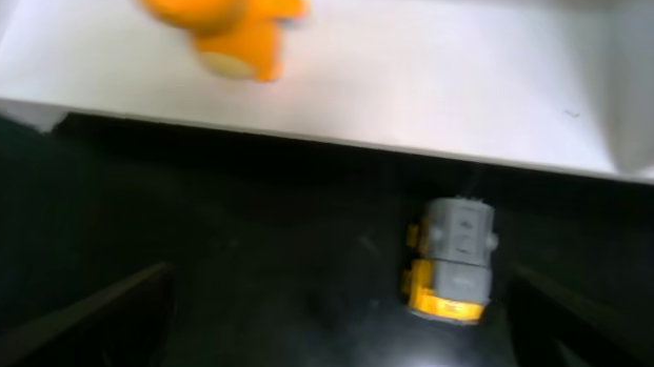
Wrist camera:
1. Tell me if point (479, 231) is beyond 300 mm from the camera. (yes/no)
no
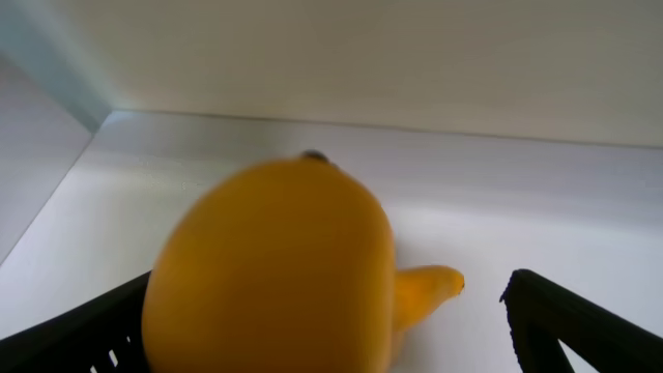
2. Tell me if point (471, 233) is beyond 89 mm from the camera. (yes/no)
yes
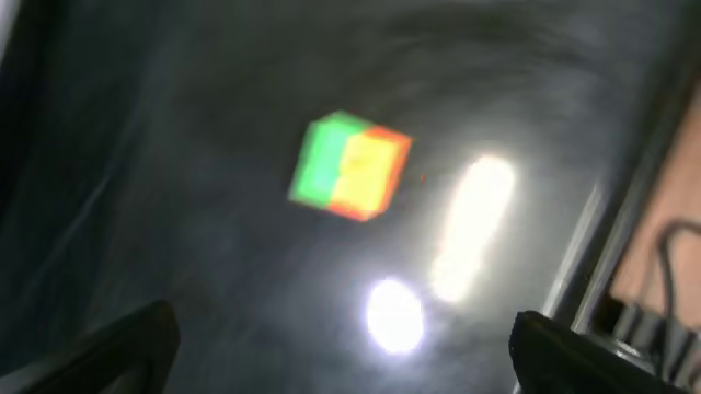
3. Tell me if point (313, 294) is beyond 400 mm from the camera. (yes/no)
no
